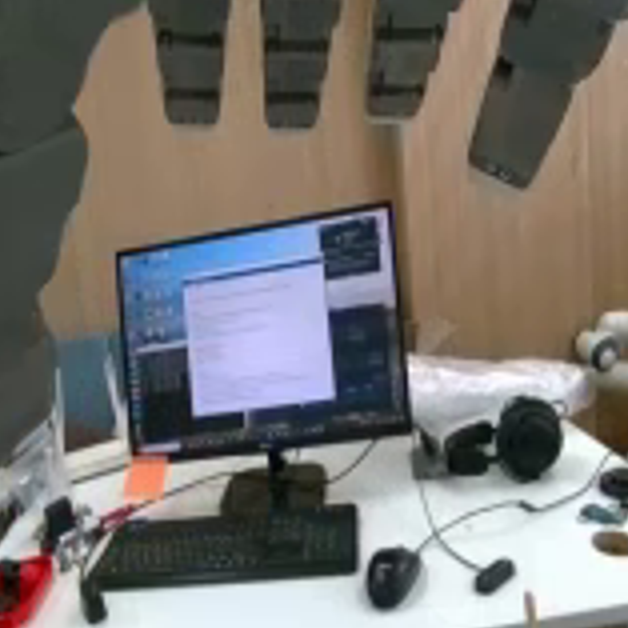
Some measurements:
Input: What is the depth value of point (x=446, y=310)? Roughly is fine. Answer in a sentence.
Output: Its depth is about 2.5 m.
Input: In this image, which is closer: point (x=134, y=186) or point (x=254, y=258)? Tell me briefly.
Output: Going with point (x=254, y=258).
Input: Estimate the real-world distance between the monitor at (x=266, y=338) and point (x=254, y=258). Roughly is fine. Answer in a sentence.
Output: The distance is about 0.1 m.
Input: Is it the monitor at (x=266, y=338) or point (x=98, y=158) that's closer to the camera? Answer in a sentence.
Output: The monitor at (x=266, y=338) is the nearer one.
Input: need distance point (x=474, y=494) to point (x=618, y=430)
Roughly is fine. Answer in a sentence.
Output: The distance is about 2.2 m.
Input: Estimate depth: point (x=474, y=494). Roughly is fine. Answer in a sentence.
Output: It's about 1.0 m away.
Input: Work out how far point (x=150, y=494) is from the camera's viewpoint. Roughly is fine. Tell me briefly.
Output: About 1.0 m from the camera.
Input: Along the viewing direction, how far away is point (x=618, y=430)? Roughly is fine. Tell me briefly.
Output: Roughly 2.8 m from the viewpoint.
